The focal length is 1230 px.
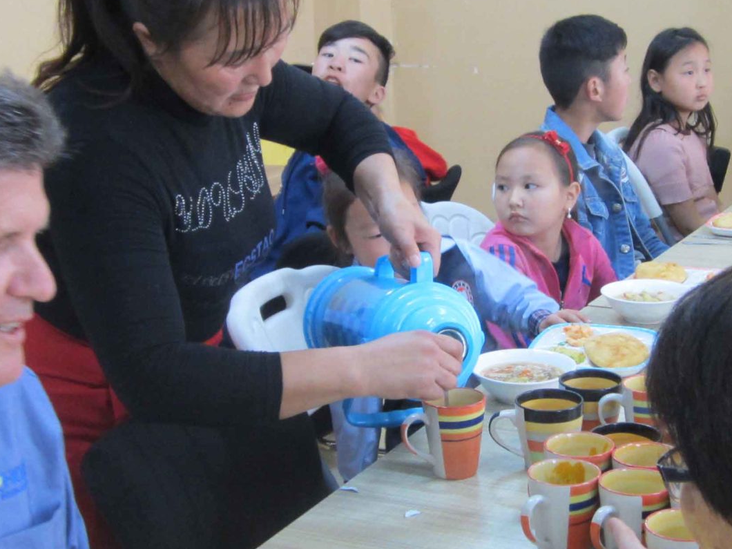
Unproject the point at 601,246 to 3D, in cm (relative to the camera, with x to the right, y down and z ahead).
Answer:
(64, -8, 332)

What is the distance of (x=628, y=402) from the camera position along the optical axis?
1.76 metres

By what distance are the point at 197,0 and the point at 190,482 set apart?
684mm

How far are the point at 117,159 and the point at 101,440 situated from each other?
390 millimetres

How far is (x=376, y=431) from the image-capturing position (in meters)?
2.05

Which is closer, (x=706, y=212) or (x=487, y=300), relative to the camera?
(x=487, y=300)

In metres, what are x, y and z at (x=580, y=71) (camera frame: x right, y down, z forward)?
(0.61, -0.58, 3.48)

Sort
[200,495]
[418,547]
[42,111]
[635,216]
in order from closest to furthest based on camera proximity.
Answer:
[42,111], [418,547], [200,495], [635,216]

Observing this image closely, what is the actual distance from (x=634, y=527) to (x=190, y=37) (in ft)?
2.82

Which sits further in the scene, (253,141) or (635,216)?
(635,216)

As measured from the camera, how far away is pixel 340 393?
1606 mm

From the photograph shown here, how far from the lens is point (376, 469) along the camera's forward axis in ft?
5.95

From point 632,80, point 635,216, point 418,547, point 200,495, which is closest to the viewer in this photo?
point 418,547

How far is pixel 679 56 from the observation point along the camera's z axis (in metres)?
4.18

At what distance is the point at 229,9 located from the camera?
164 centimetres

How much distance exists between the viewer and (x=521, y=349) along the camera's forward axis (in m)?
2.18

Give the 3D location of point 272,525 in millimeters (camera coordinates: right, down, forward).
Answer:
(-150, 409, 2013)

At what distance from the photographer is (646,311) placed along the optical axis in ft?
7.79

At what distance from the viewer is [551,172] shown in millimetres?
2869

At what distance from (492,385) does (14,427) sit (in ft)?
2.68

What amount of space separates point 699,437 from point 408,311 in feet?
3.19

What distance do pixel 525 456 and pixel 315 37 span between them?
5.32 meters

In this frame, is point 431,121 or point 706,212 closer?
point 706,212
